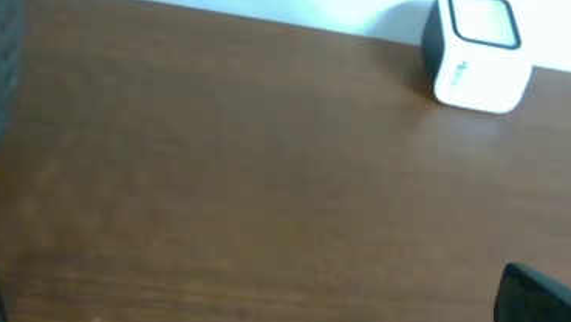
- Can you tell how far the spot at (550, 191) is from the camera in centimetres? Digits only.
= 45.2
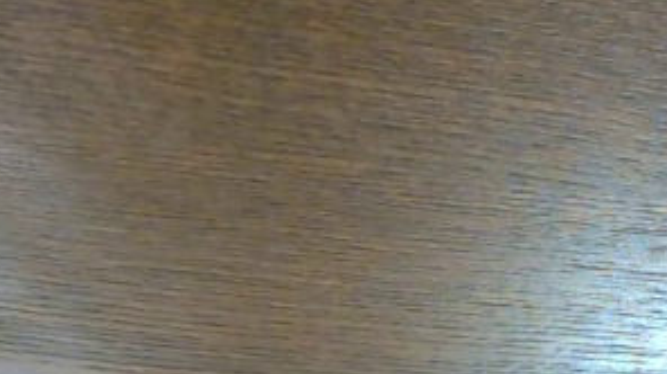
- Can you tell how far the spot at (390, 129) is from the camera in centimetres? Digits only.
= 15.4
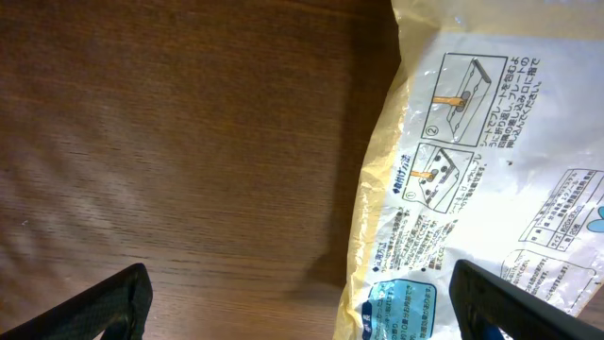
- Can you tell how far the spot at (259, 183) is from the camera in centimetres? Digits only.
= 16.4
